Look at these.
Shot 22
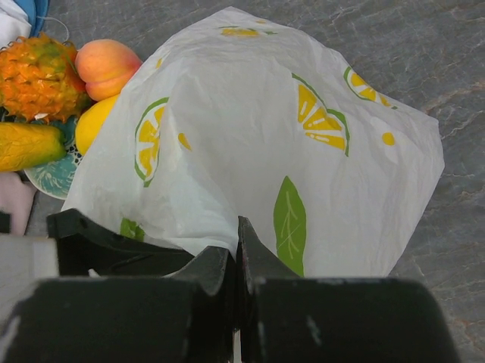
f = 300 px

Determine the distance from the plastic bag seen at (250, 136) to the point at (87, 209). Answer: 14.4 centimeters
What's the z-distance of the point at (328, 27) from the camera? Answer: 38.1 centimeters
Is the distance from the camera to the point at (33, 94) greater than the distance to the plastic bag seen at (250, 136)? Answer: yes
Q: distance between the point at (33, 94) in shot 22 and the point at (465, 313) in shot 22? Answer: 52.1 centimeters
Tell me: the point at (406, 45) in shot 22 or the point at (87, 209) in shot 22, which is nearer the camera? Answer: the point at (87, 209) in shot 22
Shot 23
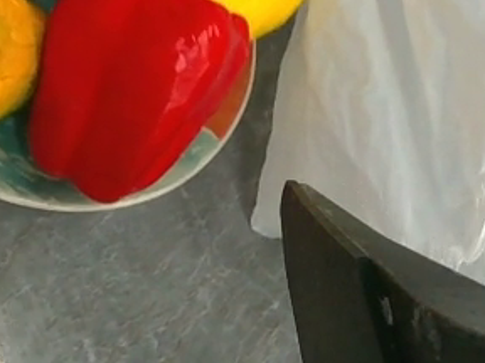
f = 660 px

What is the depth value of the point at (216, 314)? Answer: 33.3 centimeters
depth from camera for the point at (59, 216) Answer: 28.8 centimeters
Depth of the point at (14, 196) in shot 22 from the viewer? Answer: 39.9 centimeters
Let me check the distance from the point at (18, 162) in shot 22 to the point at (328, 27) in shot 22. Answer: 42.5 centimeters
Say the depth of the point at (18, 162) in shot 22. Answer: 35.8 centimeters
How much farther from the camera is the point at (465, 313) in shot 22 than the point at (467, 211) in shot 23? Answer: 4.0 centimeters
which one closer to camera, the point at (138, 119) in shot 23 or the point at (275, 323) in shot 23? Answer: the point at (138, 119) in shot 23
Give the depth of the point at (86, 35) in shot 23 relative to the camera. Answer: 22.2 centimeters
